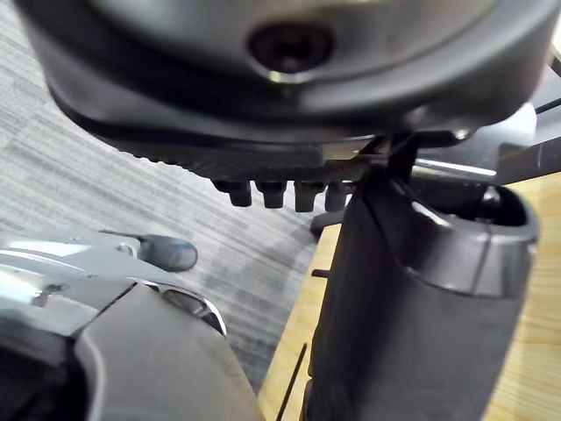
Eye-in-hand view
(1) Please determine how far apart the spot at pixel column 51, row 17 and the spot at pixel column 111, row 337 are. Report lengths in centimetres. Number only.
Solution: 7.5
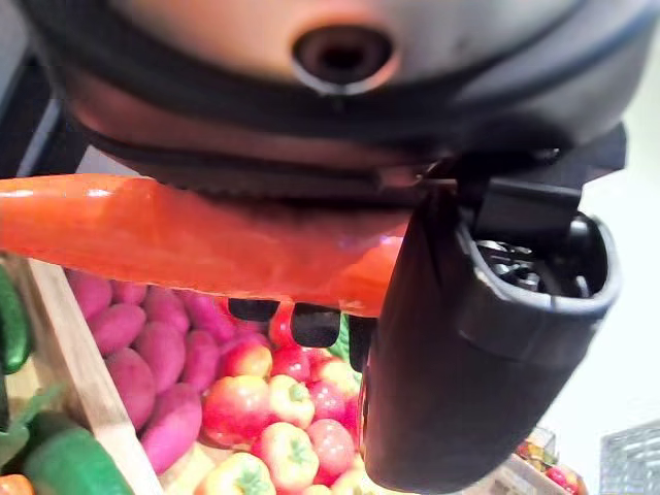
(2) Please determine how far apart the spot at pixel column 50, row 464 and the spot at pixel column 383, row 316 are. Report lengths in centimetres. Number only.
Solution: 28.3
